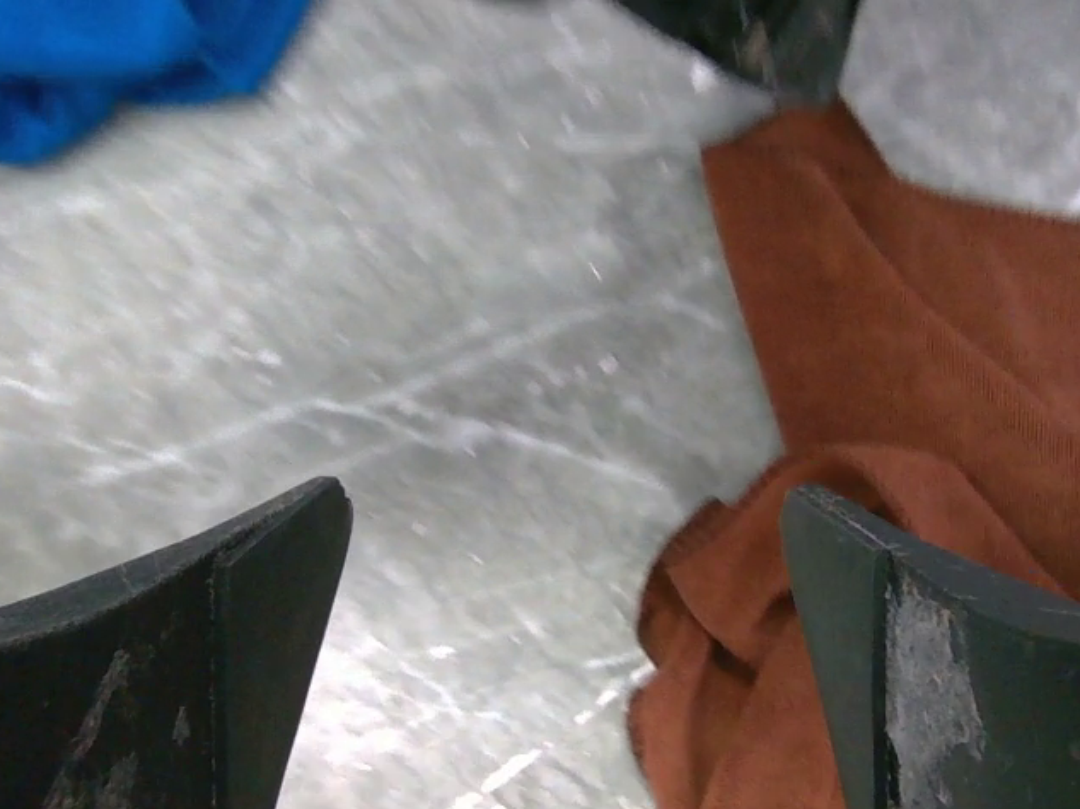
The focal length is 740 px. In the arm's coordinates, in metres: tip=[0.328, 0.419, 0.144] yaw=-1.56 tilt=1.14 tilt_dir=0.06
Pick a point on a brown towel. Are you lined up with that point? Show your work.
Brown towel: pixel (1012, 357)
Going straight down, the gripper lands at: (620, 549)
Gap right in the picture ≈ 0.145 m
Gap up in the picture ≈ 0.066 m
Picture right, in the arm's axes = (cos(yaw), sin(yaw)) = (cos(-1.56), sin(-1.56)) = (0.011, -1.000)
Picture up, in the arm's axes = (-sin(yaw), cos(yaw)) = (1.000, 0.011)
Move = gap right · picture right + gap up · picture up = 0.145 · (0.011, -1.000) + 0.066 · (1.000, 0.011) = (0.068, -0.144) m
New position = tip + move = (0.328, 0.419) + (0.068, -0.144) = (0.396, 0.275) m
Length of the move = √(0.068² + (-0.144)²) = 0.159 m
Lined up (within 0.02 m)? 0.159 ≥ 0.02, so no
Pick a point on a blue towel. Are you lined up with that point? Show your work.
Blue towel: pixel (2, 75)
Going straight down, the gripper lands at: (620, 549)
Gap right in the picture ≈ -0.268 m
Gap up in the picture ≈ 0.204 m
Picture right, in the arm's axes = (cos(yaw), sin(yaw)) = (cos(-1.56), sin(-1.56)) = (0.011, -1.000)
Picture up, in the arm's axes = (-sin(yaw), cos(yaw)) = (1.000, 0.011)
Move = gap right · picture right + gap up · picture up = -0.268 · (0.011, -1.000) + 0.204 · (1.000, 0.011) = (0.201, 0.270) m
New position = tip + move = (0.328, 0.419) + (0.201, 0.270) = (0.529, 0.689) m
Length of the move = √(0.201² + 0.270²) = 0.337 m
Lined up (within 0.02 m)? 0.337 ≥ 0.02, so no
